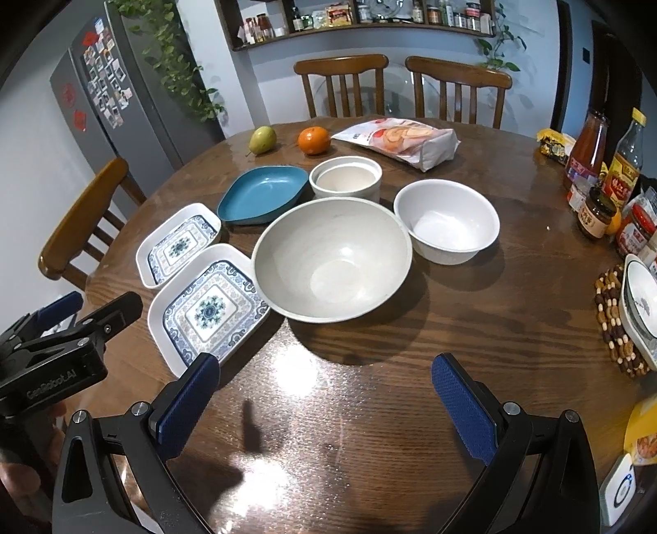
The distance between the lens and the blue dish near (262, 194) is 38.2 cm.
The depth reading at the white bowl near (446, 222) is 28.2 cm.
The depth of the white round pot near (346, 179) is 31.1 cm.
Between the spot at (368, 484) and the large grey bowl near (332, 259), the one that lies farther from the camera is the large grey bowl near (332, 259).
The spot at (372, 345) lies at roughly 22.2 cm from the camera.
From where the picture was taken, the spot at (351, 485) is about 15.3 cm away.
